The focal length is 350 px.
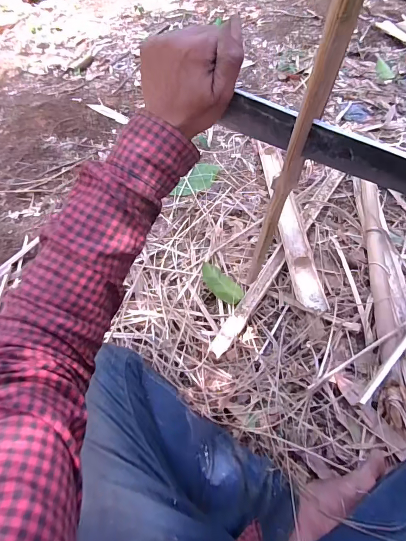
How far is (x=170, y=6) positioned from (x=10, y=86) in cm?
106.1

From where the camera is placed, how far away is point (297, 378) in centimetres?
66.8

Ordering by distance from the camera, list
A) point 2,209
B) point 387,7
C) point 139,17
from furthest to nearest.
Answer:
point 139,17
point 387,7
point 2,209

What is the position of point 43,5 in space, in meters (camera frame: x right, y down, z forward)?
(-1.049, -1.747, 2.102)

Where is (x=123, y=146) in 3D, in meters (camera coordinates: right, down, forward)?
(-0.065, -0.105, 0.282)

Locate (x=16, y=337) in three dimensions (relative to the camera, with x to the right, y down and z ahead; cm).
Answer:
(-13.3, 4.3, 28.5)

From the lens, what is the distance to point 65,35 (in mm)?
1801

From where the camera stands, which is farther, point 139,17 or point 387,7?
point 139,17

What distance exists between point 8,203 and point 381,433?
1.079 metres

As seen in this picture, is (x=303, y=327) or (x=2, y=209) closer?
(x=303, y=327)

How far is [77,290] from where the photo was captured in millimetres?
296

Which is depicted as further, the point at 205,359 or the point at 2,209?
the point at 2,209

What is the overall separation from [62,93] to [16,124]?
22.3cm

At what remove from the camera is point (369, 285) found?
72.7cm

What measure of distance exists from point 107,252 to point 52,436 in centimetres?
12.3

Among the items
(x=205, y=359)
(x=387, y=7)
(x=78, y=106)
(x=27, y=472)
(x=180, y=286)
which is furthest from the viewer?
(x=387, y=7)

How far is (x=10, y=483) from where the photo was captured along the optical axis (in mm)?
221

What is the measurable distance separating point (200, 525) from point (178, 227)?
588 mm

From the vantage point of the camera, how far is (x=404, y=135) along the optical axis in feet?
3.154

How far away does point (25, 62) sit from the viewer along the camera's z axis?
1637 millimetres

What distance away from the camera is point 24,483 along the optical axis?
0.224 m

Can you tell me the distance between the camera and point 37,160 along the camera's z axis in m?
1.150

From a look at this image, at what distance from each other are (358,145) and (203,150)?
2.881ft
